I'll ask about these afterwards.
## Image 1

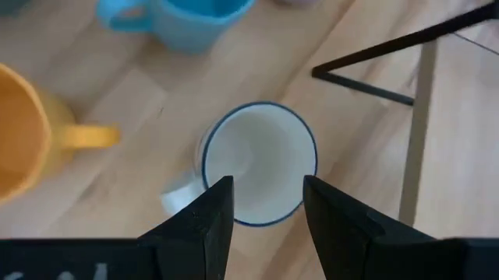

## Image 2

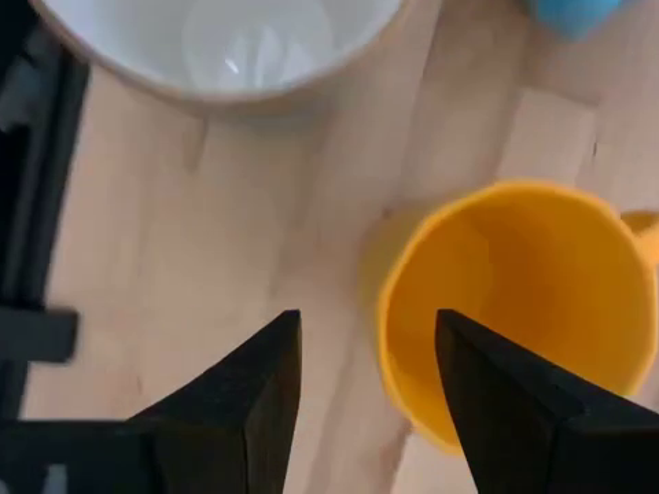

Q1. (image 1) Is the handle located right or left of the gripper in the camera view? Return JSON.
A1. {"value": "left"}

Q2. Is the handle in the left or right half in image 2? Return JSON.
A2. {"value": "right"}

